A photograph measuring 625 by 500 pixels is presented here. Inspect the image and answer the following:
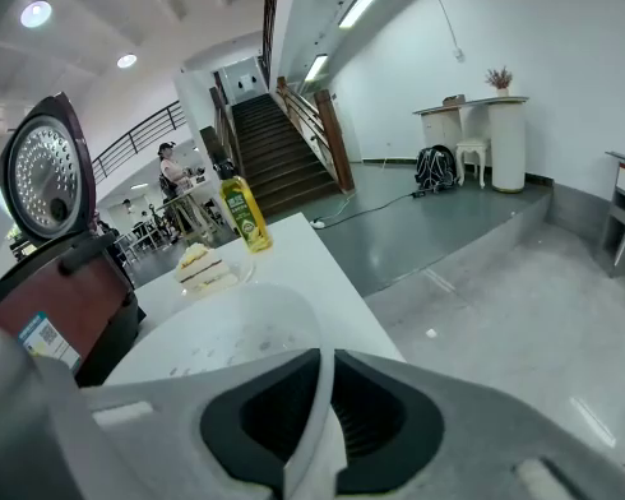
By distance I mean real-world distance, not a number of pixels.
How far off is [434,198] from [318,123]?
6.346ft

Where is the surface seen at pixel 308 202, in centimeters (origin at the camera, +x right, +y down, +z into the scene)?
(-6.3, -62.9, 250.1)

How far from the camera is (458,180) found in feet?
4.806

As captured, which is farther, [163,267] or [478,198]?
[163,267]

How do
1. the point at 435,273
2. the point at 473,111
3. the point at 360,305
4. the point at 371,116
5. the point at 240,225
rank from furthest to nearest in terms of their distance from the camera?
the point at 371,116 > the point at 473,111 > the point at 435,273 > the point at 240,225 > the point at 360,305

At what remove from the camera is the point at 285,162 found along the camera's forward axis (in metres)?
2.928

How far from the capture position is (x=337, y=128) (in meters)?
2.083

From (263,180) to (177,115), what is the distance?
4.213 m

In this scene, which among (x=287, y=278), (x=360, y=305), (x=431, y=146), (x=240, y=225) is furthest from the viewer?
(x=431, y=146)

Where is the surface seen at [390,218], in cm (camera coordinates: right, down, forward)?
(60.6, -24.7, 141.1)

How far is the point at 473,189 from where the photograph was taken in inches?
52.35

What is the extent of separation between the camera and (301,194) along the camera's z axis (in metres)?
2.518

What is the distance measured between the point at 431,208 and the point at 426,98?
1696 millimetres

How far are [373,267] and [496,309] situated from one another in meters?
0.687

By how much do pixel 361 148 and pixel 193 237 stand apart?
3.571 m

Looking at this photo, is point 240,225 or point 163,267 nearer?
point 240,225

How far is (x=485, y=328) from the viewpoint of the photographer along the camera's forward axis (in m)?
0.643

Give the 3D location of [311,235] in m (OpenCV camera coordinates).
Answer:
(-0.001, -0.028, 0.361)

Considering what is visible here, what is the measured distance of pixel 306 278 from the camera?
0.815ft

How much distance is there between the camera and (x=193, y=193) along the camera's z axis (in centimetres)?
207.8

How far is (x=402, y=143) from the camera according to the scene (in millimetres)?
2618

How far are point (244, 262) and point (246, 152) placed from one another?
141.82 inches
